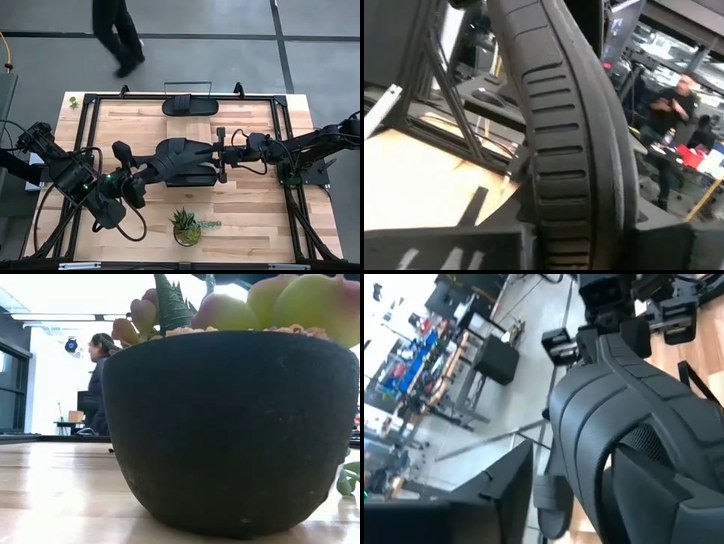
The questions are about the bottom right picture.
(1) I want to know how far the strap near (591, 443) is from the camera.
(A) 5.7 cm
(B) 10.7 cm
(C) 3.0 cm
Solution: (B) 10.7 cm
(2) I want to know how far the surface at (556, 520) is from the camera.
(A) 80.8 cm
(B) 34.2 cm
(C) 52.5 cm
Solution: (C) 52.5 cm
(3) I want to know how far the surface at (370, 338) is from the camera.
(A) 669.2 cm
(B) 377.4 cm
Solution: (B) 377.4 cm
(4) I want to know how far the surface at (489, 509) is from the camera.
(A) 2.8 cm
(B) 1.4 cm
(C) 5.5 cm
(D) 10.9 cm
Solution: (C) 5.5 cm
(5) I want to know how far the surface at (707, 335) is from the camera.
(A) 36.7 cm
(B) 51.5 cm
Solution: (B) 51.5 cm
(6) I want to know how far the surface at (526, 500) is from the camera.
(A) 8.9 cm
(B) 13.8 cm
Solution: (A) 8.9 cm
